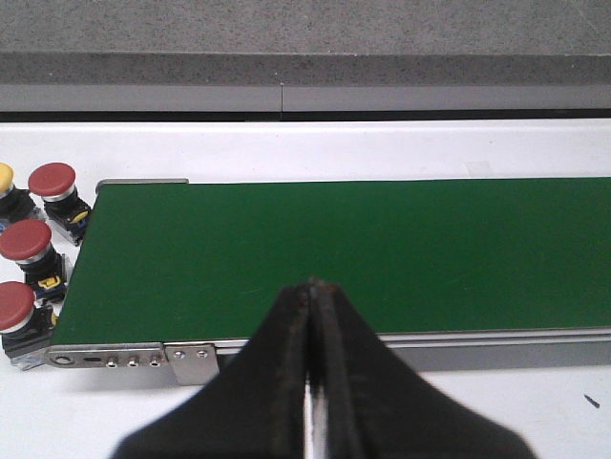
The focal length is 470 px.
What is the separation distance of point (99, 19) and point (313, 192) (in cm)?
32.9

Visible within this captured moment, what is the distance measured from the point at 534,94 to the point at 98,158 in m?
0.518

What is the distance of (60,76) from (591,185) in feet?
1.794

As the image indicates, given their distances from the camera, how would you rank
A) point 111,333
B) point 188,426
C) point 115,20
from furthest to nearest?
point 115,20 > point 111,333 > point 188,426

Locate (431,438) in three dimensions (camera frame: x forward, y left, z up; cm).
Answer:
(5.9, -1.6, -2.9)

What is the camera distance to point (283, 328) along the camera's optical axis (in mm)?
91

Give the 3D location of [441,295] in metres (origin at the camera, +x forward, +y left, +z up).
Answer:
(0.353, -0.102, -0.065)

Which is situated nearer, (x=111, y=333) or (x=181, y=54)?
(x=111, y=333)

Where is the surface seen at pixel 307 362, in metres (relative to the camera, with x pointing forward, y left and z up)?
(0.106, 0.000, -0.035)

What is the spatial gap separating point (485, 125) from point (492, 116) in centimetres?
2.1

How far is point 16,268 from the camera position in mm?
431

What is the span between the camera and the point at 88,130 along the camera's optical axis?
0.554m

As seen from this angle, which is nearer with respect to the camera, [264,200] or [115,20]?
[264,200]

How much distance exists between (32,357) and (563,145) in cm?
59.2

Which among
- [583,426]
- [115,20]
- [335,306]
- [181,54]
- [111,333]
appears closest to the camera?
[335,306]

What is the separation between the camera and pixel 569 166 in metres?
0.548

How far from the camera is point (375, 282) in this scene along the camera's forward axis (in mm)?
358

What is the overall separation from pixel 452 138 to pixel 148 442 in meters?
0.563

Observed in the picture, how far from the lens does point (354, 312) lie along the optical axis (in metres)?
0.098

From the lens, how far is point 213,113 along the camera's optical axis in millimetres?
577

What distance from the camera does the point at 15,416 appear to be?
35.1 centimetres

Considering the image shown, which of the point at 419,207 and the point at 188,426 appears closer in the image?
the point at 188,426

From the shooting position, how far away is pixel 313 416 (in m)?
0.111
